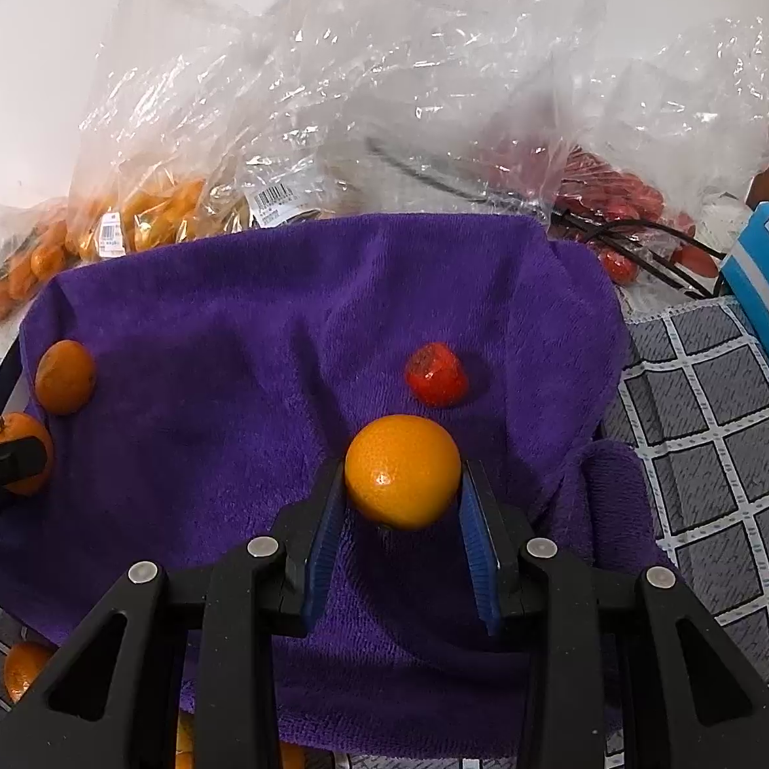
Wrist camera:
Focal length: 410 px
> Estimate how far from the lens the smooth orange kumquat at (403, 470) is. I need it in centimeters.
The smooth orange kumquat at (403, 470) is at a depth of 10.2 cm.
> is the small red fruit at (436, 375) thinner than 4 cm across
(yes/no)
Yes.
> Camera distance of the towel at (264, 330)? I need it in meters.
The towel at (264, 330) lies at roughly 0.186 m from the camera.
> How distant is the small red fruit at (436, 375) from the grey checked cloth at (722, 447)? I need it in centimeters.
distance from the grey checked cloth at (722, 447) to the small red fruit at (436, 375) is roughly 12.9 cm
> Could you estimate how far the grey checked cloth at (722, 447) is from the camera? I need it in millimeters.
The grey checked cloth at (722, 447) has a depth from the camera of 129 mm.
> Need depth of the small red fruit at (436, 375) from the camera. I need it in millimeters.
The camera is separated from the small red fruit at (436, 375) by 145 mm.
